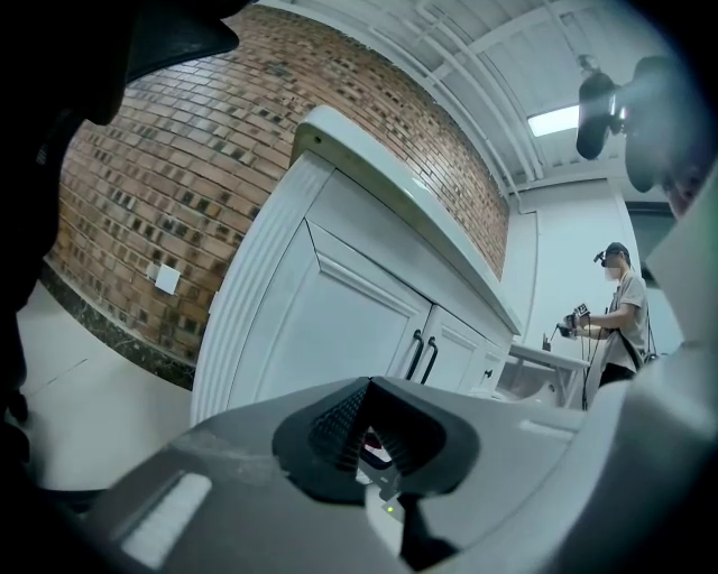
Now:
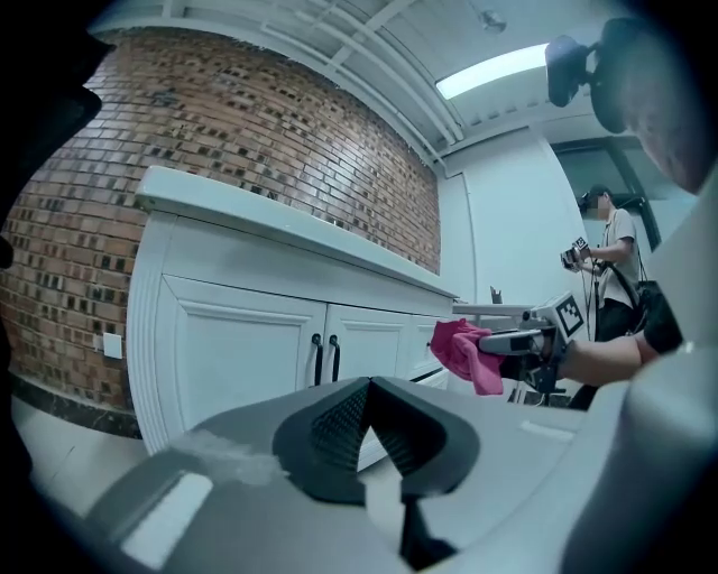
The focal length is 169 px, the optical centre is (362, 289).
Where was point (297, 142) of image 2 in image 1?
[397, 146]
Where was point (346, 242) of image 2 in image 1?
[467, 250]
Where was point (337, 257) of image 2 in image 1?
[454, 262]
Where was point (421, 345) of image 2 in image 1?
[482, 371]
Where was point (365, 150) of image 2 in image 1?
[453, 169]
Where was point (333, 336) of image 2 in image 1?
[432, 338]
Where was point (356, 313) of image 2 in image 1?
[451, 321]
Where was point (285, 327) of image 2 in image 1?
[397, 315]
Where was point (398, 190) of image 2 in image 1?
[476, 214]
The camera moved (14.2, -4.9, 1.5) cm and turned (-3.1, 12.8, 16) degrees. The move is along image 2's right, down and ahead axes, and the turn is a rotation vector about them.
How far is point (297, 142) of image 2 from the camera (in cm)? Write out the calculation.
Same point in image 1: (397, 146)
Lens distortion: too large to triangulate
Depth: about 73.9 cm
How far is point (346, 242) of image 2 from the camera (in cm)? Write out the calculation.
Same point in image 1: (467, 250)
Lens distortion: too large to triangulate
Depth: about 31.9 cm
